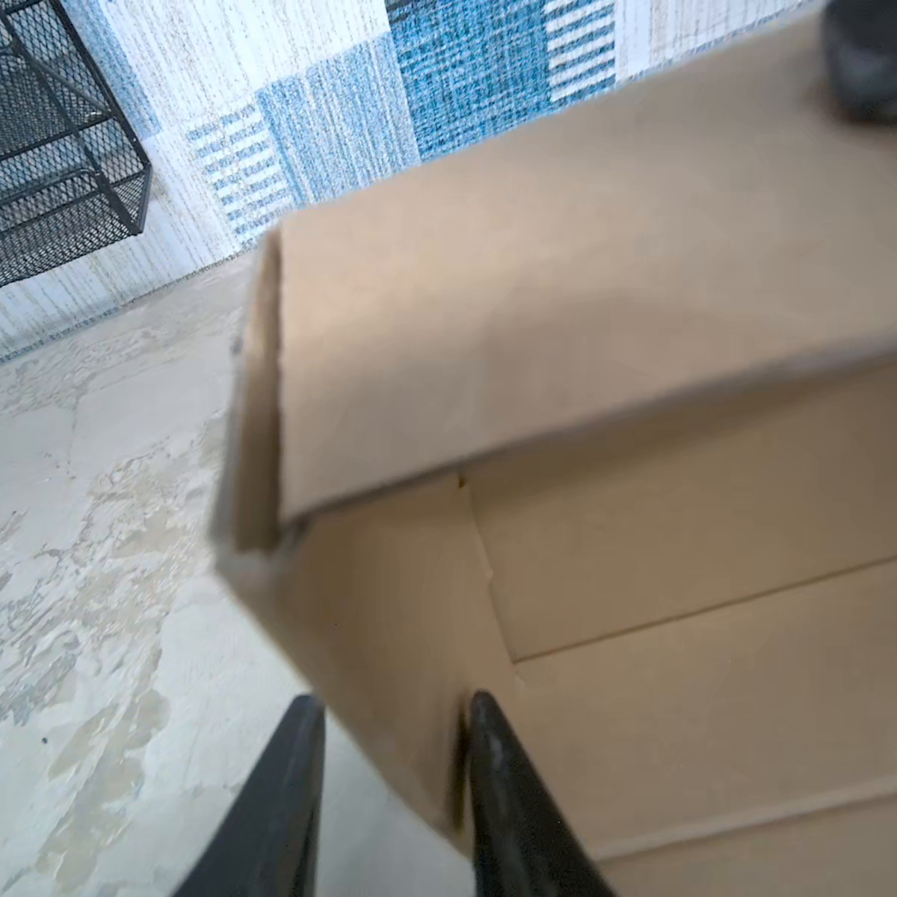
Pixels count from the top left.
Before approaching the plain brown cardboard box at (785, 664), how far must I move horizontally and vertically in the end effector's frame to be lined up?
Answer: Right 10.8 centimetres; down 2.7 centimetres
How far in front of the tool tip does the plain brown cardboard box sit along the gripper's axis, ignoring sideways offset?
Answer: 3.4 centimetres
